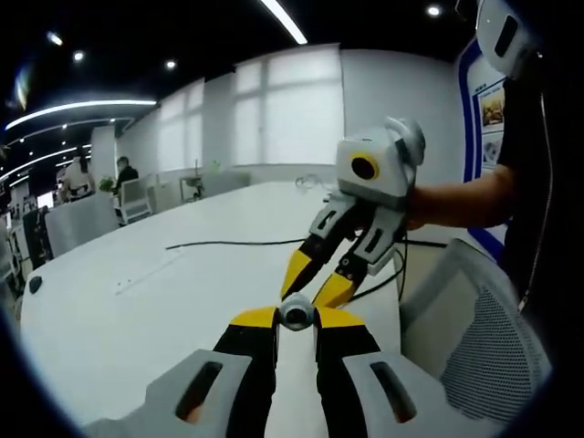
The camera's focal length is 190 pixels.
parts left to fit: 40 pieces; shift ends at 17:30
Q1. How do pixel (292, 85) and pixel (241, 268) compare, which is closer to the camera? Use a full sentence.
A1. Out of pixel (292, 85) and pixel (241, 268), closest to the camera is pixel (241, 268).

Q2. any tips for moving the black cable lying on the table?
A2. lift it gently and keep it slack so it doesn't snag or get yanked.

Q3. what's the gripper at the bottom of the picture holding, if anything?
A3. it has a small round grey piece with a dark centre between its fingertips.

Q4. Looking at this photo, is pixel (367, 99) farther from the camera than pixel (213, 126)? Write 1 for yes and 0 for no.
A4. 0

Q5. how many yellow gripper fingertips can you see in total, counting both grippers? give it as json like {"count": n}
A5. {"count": 4}

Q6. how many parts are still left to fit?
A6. 40 pieces

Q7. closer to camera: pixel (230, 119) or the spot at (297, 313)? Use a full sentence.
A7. Pixel (230, 119) and the spot at (297, 313) differ in depth, and the closer of them is the spot at (297, 313).

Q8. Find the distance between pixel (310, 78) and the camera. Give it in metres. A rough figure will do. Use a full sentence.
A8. The distance between the lens and pixel (310, 78) is 2.1m.

